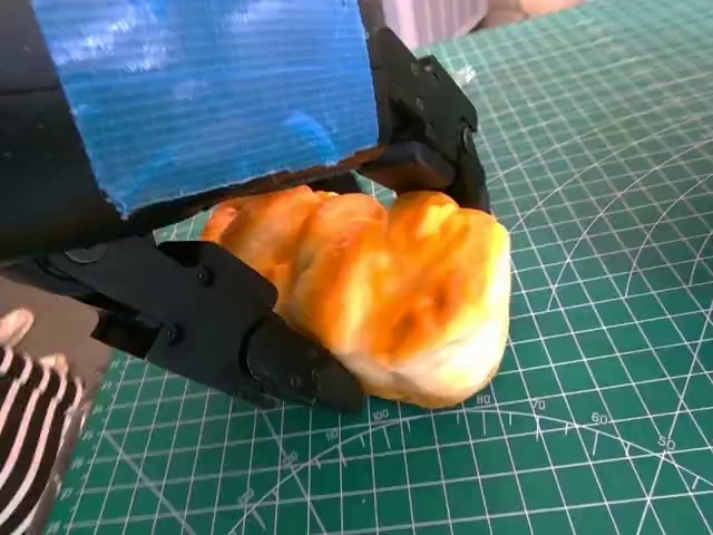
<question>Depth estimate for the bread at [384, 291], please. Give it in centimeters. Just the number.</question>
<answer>11.3</answer>
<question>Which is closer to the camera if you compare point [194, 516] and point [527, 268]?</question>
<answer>point [194, 516]</answer>
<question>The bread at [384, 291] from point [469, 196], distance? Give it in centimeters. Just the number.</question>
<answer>4.4</answer>
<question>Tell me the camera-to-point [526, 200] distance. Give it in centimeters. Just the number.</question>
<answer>18.2</answer>
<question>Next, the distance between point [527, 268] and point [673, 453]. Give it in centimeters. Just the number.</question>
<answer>7.1</answer>
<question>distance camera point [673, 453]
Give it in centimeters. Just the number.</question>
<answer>10.9</answer>
